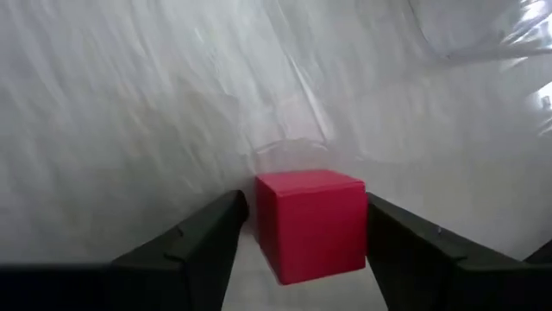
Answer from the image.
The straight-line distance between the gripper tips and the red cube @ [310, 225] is 23 millimeters.
